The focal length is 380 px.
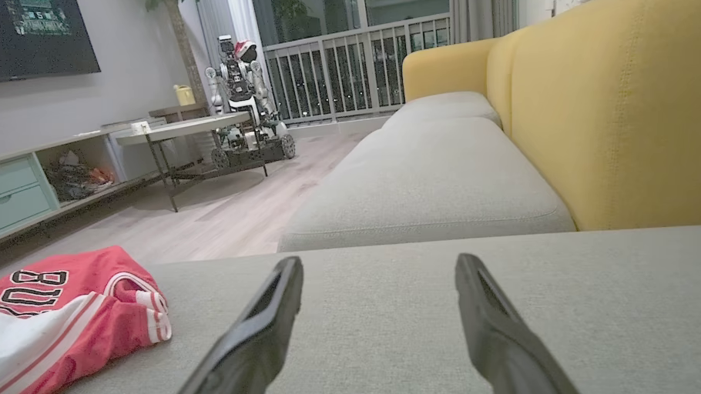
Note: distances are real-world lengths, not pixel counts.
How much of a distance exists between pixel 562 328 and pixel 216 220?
1.946m

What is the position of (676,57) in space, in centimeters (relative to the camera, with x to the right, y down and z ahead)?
(43.1, -18.7, 48.5)

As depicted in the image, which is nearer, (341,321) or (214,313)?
(341,321)

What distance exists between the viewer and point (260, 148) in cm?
307.6

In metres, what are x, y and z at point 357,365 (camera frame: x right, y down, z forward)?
(0.006, 0.133, 0.290)

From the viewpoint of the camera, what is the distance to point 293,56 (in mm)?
4312

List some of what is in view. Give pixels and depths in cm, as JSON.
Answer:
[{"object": "garment", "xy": [34, 326], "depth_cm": 34.9}]

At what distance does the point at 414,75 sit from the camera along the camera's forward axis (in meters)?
2.916

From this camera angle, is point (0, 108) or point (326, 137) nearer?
point (0, 108)

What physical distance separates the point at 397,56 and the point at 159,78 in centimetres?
223.5

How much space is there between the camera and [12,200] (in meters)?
1.964

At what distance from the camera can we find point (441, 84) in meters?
2.848

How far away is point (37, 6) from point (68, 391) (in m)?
3.004

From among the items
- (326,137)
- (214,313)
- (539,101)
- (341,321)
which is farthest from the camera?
(326,137)

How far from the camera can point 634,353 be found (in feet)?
0.818

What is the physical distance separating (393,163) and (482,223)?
1.209 feet

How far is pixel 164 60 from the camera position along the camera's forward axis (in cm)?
358.9

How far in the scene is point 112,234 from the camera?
2.087 metres
